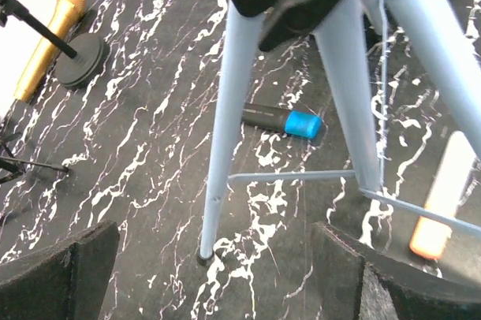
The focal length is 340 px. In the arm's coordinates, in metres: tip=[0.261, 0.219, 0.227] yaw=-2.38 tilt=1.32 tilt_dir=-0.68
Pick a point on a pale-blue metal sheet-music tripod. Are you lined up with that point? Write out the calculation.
Pale-blue metal sheet-music tripod: at (423, 14)
Spot straight below the gripper: (318, 286)
Gap right in the picture ≈ 0.092 m
Gap up in the picture ≈ 0.047 m
Picture right, in the arm's axes = (cos(yaw), sin(yaw)) = (cos(-2.38), sin(-2.38)) = (-0.724, -0.690)
Picture up, in the arm's axes = (-sin(yaw), cos(yaw)) = (0.690, -0.724)
Move = gap right × picture right + gap up × picture up = 0.092 × (-0.724, -0.690) + 0.047 × (0.690, -0.724) = (-0.034, -0.098) m
Target = tip + move = (0.261, 0.219) + (-0.034, -0.098) = (0.227, 0.121) m
Length of the move = √((-0.034)² + (-0.098)²) = 0.104 m
Lined up (within 0.02 m)? 0.104 ≥ 0.02, so no
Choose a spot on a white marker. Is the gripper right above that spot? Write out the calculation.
White marker: at (432, 232)
Spot straight below the gripper: (318, 286)
Gap right in the picture ≈ 0.103 m
Gap up in the picture ≈ 0.034 m
Picture right, in the arm's axes = (cos(yaw), sin(yaw)) = (cos(-2.38), sin(-2.38)) = (-0.724, -0.690)
Picture up, in the arm's axes = (-sin(yaw), cos(yaw)) = (0.690, -0.724)
Move = gap right × picture right + gap up × picture up = 0.103 × (-0.724, -0.690) + 0.034 × (0.690, -0.724) = (-0.051, -0.096) m
Target = tip + move = (0.261, 0.219) + (-0.051, -0.096) = (0.210, 0.123) m
Length of the move = √((-0.051)² + (-0.096)²) = 0.109 m
Lined up (within 0.02 m)? 0.109 ≥ 0.02, so no
